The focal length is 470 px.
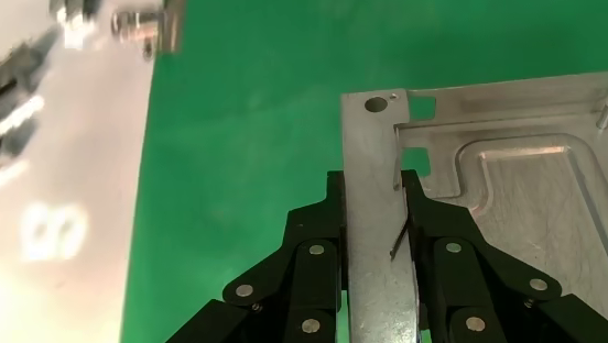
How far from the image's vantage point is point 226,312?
0.102 meters

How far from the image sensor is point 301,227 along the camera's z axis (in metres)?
0.132

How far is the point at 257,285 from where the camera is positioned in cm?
11.1

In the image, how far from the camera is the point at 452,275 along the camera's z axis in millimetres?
108

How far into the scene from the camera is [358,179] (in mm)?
157

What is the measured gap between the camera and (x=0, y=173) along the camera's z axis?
18.79 inches

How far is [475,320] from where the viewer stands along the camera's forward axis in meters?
0.094

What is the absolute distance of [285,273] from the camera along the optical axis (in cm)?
11.5
